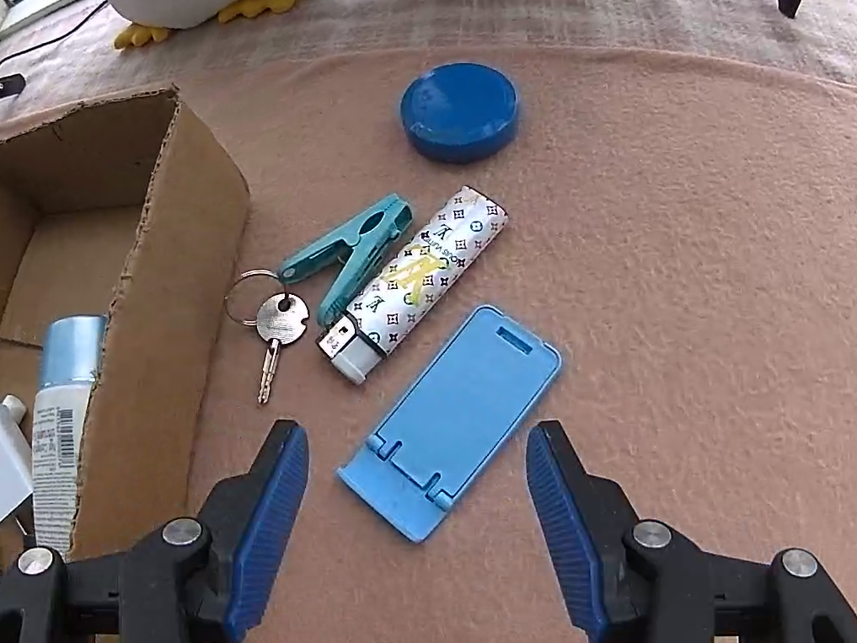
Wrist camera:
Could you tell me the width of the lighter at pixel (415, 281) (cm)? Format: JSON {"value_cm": 2.1}
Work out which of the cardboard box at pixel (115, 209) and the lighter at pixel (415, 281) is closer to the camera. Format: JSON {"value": "lighter"}
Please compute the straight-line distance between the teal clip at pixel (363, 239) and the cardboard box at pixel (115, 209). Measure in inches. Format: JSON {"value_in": 5.9}
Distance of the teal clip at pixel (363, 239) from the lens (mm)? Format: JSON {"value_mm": 191}
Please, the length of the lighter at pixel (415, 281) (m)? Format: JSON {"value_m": 0.081}
